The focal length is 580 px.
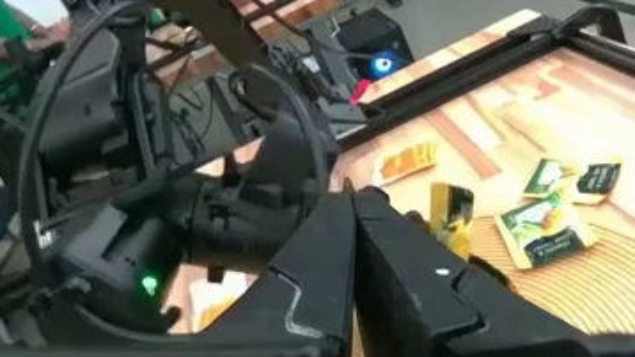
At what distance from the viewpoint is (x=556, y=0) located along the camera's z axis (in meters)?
3.084

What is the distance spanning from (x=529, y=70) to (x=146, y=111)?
22.92 inches

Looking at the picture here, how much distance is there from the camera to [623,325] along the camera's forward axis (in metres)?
0.400

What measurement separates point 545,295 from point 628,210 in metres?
0.110

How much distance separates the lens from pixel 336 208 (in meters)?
0.098

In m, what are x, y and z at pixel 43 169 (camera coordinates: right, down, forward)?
(-0.155, -0.005, 0.324)

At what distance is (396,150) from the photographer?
28.95 inches

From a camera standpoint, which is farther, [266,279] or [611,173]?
[611,173]

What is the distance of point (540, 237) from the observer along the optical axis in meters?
0.494

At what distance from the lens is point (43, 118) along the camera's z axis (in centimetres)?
31.6

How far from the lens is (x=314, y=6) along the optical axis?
1647 mm

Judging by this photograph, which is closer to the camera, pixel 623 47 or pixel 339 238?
pixel 339 238

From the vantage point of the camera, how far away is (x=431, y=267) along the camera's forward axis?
7.6 centimetres

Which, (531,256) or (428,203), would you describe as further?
(428,203)

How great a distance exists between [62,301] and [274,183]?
0.128m

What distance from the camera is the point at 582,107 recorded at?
63.3cm

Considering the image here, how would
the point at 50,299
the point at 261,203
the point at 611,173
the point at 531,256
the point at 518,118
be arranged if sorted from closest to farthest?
the point at 50,299 < the point at 261,203 < the point at 531,256 < the point at 611,173 < the point at 518,118

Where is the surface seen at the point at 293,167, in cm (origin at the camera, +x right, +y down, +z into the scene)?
(-1.4, -0.7, 34.0)

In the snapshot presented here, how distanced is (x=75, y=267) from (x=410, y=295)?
23.4cm

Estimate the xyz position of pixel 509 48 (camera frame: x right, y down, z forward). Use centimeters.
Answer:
(27.1, -18.3, 80.6)

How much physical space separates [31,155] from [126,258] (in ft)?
0.296

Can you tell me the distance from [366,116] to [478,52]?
194mm

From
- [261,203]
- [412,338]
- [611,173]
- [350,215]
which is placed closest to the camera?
[412,338]
